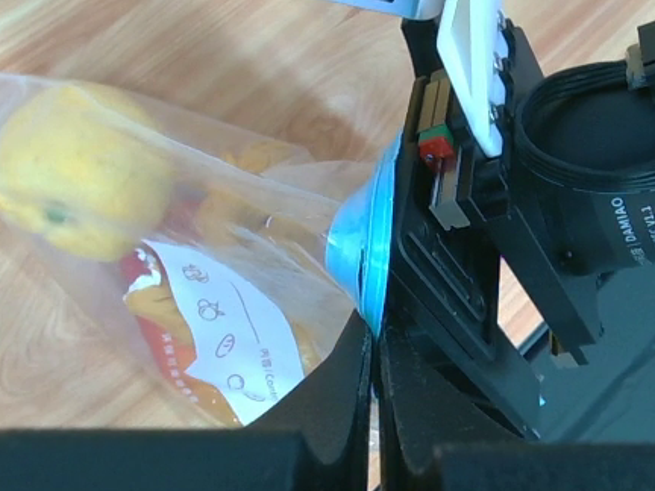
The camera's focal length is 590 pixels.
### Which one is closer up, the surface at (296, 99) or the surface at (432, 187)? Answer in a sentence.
Weighing the surface at (296, 99) against the surface at (432, 187) for camera distance, the nearer is the surface at (432, 187).

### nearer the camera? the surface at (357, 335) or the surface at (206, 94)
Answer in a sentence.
Out of the surface at (357, 335) and the surface at (206, 94), closest to the camera is the surface at (357, 335).

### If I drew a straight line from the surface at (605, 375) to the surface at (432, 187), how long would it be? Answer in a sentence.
Taking depth into account, the surface at (605, 375) and the surface at (432, 187) are 26.6 cm apart.

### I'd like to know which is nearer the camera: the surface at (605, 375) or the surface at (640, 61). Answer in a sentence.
Of the surface at (640, 61) and the surface at (605, 375), the one nearer the lens is the surface at (640, 61).

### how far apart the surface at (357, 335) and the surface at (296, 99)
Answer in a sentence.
The 3D distance between the surface at (357, 335) and the surface at (296, 99) comes to 19.3 cm.

